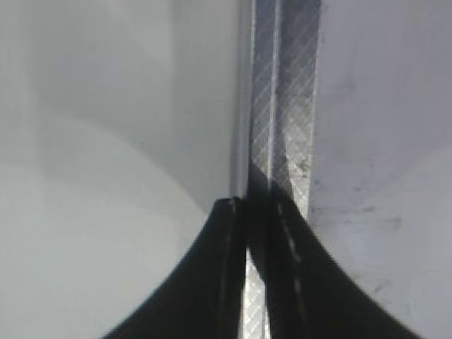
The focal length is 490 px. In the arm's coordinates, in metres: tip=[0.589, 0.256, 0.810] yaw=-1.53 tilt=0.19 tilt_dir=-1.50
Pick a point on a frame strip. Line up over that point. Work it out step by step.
Frame strip: pixel (286, 34)
Going straight down, the gripper lands at: (252, 234)
Gap right in the image ≈ 0.006 m
Gap up in the image ≈ 0.053 m
Image right, in the arm's axes = (cos(yaw), sin(yaw)) = (cos(-1.53), sin(-1.53)) = (0.041, -0.999)
Image up, in the arm's axes = (-sin(yaw), cos(yaw)) = (0.999, 0.041)
Move = gap right · image right + gap up · image up = 0.006 · (0.041, -0.999) + 0.053 · (0.999, 0.041) = (0.053, -0.004) m
Goal = tip + move = (0.589, 0.256) + (0.053, -0.004) = (0.642, 0.252) m
Distance to move = √(0.053² + (-0.004)²) = 0.053 m
Lined up to begin with (within 0.02 m)? 0.053 ≥ 0.02, so no
